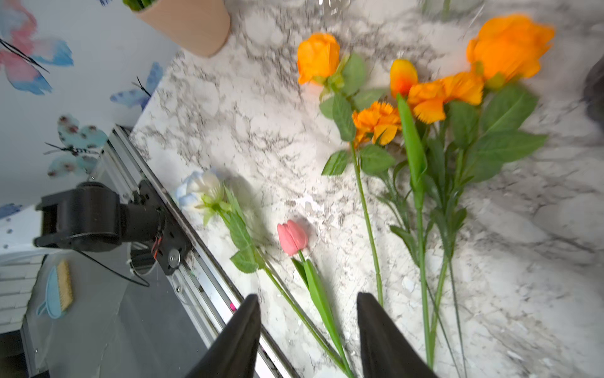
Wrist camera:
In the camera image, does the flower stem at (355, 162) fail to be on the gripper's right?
no
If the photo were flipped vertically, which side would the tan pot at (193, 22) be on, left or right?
left
